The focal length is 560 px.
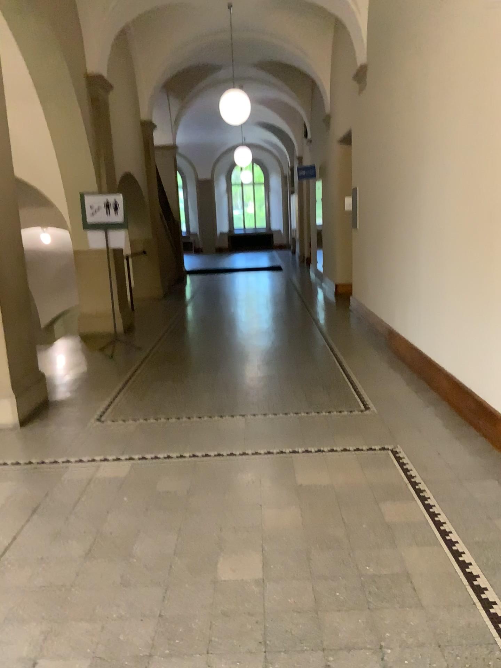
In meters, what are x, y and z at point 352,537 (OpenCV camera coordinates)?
(0.47, 0.97, 2.56)

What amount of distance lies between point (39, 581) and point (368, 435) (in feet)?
7.24

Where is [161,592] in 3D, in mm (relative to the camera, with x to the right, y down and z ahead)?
(-354, 1073, 2248)

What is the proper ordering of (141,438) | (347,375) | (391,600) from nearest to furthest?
1. (391,600)
2. (141,438)
3. (347,375)

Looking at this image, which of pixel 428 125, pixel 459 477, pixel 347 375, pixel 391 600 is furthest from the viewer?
pixel 347 375

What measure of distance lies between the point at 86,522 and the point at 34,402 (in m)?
1.88

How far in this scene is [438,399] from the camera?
4.33 meters

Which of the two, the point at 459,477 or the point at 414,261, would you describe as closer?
the point at 459,477

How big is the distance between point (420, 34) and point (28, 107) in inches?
129

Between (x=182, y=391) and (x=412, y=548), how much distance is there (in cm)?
270

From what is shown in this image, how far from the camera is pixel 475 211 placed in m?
3.77

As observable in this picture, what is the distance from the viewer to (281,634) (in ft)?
6.57

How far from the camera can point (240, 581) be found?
7.50 ft

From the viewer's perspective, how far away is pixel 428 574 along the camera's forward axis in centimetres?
227

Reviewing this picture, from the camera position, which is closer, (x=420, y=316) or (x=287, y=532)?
(x=287, y=532)

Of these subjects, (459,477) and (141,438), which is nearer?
(459,477)

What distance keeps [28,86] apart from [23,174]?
75 cm

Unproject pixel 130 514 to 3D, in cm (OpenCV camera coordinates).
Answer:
(-61, 96, 285)

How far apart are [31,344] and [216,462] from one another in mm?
1999

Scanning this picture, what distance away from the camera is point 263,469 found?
331 centimetres

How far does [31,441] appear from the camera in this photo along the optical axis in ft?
12.9

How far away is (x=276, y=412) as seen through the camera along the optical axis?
4.25 metres

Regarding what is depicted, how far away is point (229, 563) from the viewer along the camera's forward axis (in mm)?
2408
